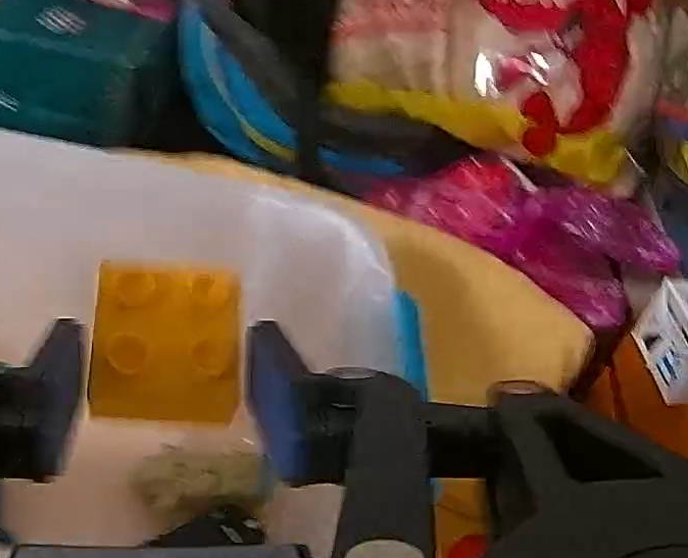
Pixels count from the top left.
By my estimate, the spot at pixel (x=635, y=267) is 0.457 meters from the camera.
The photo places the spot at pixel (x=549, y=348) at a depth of 0.353 meters.
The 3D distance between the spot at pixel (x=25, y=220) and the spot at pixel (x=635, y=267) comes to 0.356 meters.
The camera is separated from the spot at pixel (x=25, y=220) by 0.292 meters.
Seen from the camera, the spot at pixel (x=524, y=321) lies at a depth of 0.366 meters.
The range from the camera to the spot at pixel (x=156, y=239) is 0.300 meters.
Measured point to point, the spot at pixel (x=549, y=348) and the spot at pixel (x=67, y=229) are 0.224 meters apart.
